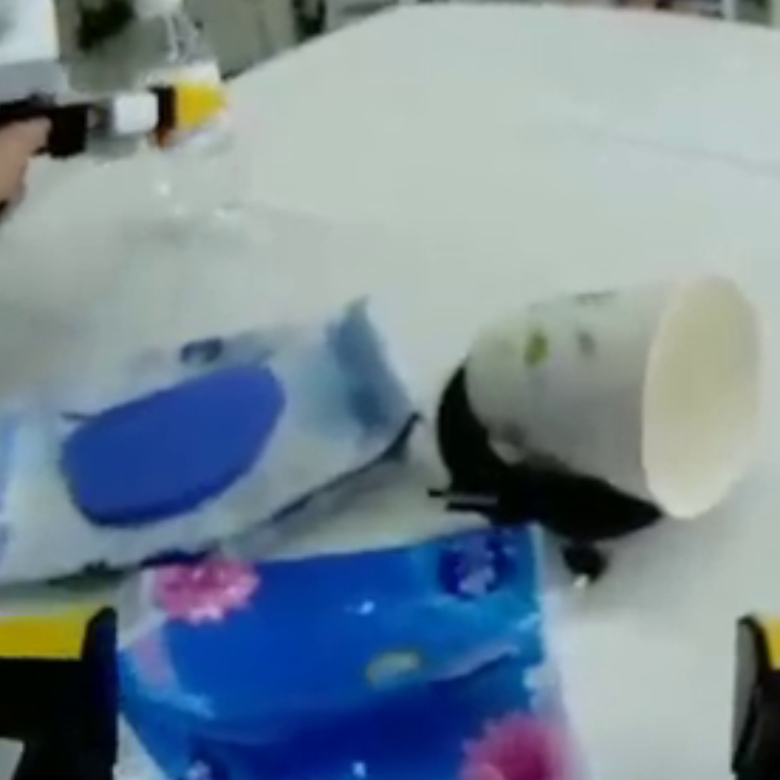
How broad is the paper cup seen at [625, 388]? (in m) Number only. 0.052
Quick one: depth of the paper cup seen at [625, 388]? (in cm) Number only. 14.3
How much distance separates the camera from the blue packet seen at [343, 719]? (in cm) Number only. 13.4
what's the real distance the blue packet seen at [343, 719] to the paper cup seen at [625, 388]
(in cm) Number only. 11.2
